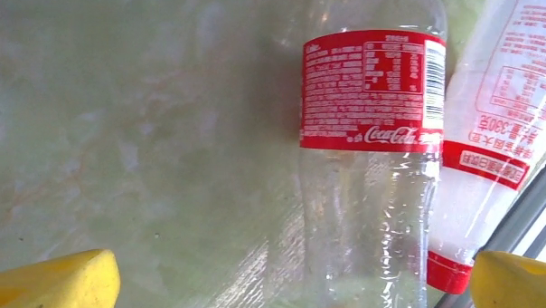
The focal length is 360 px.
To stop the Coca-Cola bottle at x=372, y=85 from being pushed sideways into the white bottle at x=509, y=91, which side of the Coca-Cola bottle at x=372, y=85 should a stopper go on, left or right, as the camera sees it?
right
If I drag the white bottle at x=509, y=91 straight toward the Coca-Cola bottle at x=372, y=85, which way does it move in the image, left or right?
left
